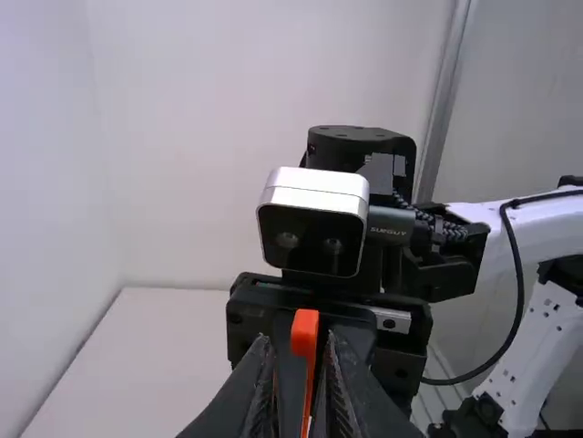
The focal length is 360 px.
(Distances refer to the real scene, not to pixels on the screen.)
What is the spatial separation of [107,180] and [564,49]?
1.09m

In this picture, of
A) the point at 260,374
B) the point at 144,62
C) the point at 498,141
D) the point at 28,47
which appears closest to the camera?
the point at 260,374

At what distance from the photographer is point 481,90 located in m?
0.83

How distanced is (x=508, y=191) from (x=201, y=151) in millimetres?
770

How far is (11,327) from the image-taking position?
57.5cm

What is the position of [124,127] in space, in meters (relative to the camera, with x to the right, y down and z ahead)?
(-0.413, -0.224, 0.834)

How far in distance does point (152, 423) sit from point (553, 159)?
1.01 m

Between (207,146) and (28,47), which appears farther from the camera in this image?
(207,146)

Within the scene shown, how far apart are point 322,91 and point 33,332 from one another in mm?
756

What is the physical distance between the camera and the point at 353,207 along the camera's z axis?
131 millimetres

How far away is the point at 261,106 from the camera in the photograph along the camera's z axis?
2.744 ft

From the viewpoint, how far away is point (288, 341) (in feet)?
0.49

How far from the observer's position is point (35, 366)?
0.64m

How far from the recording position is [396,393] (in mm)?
183

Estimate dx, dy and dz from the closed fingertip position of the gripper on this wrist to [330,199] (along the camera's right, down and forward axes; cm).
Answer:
(1.1, -4.3, 3.9)

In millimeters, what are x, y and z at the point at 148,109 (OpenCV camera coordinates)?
(-353, -262, 823)

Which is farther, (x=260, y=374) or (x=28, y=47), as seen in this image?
(x=28, y=47)

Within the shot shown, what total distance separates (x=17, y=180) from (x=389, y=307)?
0.66 metres

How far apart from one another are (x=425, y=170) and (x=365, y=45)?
0.34 meters

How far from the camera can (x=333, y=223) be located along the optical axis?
13.4 centimetres

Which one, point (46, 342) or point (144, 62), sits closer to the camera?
point (46, 342)

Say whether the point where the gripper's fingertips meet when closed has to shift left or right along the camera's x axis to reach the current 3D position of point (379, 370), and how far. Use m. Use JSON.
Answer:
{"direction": "right", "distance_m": 0.041}

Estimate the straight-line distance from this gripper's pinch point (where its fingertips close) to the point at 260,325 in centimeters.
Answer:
7.8

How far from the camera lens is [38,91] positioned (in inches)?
24.49

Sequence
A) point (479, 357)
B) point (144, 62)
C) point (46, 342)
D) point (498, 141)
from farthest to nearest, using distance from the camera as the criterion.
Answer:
point (479, 357), point (498, 141), point (144, 62), point (46, 342)

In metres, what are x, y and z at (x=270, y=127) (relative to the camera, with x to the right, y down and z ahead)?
(-0.071, -0.228, 0.855)

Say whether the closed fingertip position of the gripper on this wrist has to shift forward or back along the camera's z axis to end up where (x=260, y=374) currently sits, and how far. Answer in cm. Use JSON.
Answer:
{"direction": "back", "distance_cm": 2.6}
